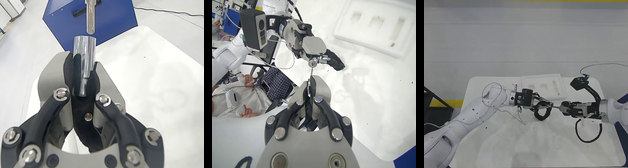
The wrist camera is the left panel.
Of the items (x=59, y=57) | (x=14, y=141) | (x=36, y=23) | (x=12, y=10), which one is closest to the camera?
(x=14, y=141)

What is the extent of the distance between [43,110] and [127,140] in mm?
47

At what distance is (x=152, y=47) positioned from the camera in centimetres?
50.0

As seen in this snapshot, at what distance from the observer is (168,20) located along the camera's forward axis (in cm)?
152.0

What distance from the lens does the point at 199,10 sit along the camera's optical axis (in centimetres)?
144.6

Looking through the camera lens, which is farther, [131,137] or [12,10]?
[12,10]

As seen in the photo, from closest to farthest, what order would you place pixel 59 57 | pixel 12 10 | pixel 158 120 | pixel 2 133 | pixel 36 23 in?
pixel 59 57 → pixel 158 120 → pixel 2 133 → pixel 36 23 → pixel 12 10

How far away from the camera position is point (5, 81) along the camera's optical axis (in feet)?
6.608

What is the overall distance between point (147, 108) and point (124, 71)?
0.508ft

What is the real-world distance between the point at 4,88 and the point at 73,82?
2.316 metres

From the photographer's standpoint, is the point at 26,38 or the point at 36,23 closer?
the point at 26,38

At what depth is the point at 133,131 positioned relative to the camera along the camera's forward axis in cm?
7.7

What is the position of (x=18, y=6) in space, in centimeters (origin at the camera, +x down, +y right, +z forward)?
(-344.8, -369.4, 519.4)

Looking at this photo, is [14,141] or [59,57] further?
[59,57]

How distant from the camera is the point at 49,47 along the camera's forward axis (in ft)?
7.156

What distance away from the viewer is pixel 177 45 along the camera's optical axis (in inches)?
49.80

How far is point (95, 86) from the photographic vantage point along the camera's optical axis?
0.346 ft

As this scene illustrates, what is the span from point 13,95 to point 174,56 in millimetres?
1905

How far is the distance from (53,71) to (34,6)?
21.714 ft

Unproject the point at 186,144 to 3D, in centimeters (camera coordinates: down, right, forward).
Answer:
(11.8, 16.6, 30.0)

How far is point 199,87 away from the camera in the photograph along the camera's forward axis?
0.359 meters

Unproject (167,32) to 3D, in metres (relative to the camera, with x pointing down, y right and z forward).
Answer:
(-0.531, 0.677, 1.419)
